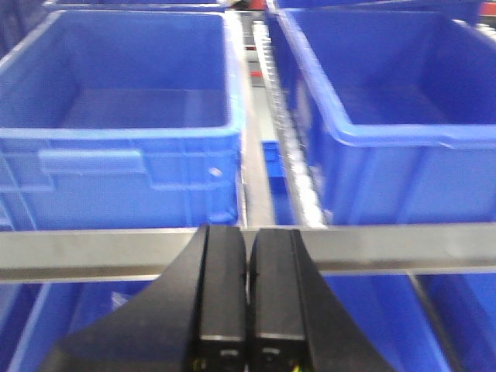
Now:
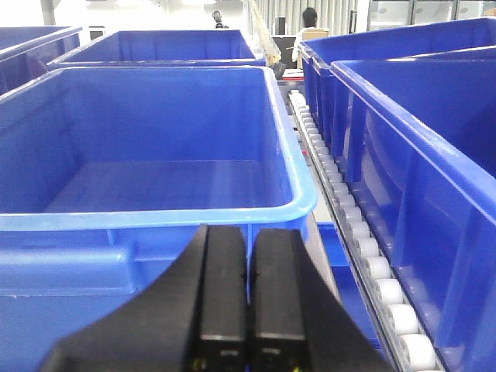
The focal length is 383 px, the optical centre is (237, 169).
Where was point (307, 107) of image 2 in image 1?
[268, 40]
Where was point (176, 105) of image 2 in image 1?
[155, 43]
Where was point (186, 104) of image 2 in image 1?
[163, 43]
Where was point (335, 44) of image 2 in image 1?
out of view
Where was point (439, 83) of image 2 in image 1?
[365, 30]
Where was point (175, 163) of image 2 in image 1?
[155, 91]
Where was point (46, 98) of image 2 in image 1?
[53, 38]
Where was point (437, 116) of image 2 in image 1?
[362, 57]
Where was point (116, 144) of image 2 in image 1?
[107, 74]
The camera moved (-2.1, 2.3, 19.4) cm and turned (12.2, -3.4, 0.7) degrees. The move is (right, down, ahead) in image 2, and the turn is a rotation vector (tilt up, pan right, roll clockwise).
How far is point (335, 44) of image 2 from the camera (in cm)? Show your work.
In image 1: out of view, so can't triangulate
Estimated depth ≈ 96.7 cm
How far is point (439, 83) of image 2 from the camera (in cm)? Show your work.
In image 1: (365, 30)
Lens distortion: small
Without the rotation = (365, 30) rotated by (-12.2, 3.4, -0.7) degrees = (382, 113)
Shift in x = 382 − 439 = -57 px
Pixels from centre = 382 − 237 = 145 px
Depth = (focal length × move right − pixels from centre × move ahead) / shift = (383 × (-2.1) − 145 × 19.4) / (-57) = (-804.3 − 2813) / (-57) = -3617.3 / (-57) = 63.5 cm
